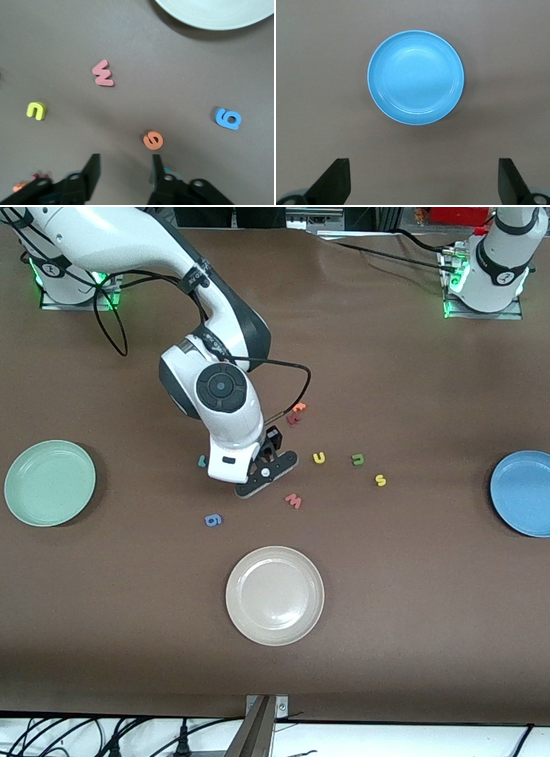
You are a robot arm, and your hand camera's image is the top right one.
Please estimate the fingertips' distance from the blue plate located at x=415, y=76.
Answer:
I'd put it at 37.4 cm.
